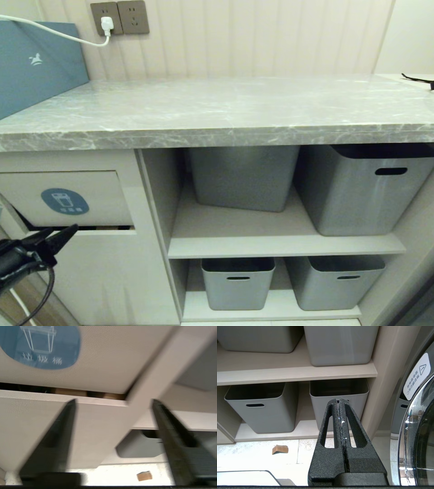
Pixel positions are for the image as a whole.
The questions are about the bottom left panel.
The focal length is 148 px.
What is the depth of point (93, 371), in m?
0.233
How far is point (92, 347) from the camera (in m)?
0.196
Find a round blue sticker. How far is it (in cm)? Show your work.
Pixel: (36, 346)
Edges: (1, 347), (79, 347)
Size in pixels = 79 − 1 = 78 px
Physical size ≈ 9.7 cm
Depth = focal length × physical size / size in pixels = 148 × 9.7 / 78 = 18.4 cm
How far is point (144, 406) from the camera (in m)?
0.316
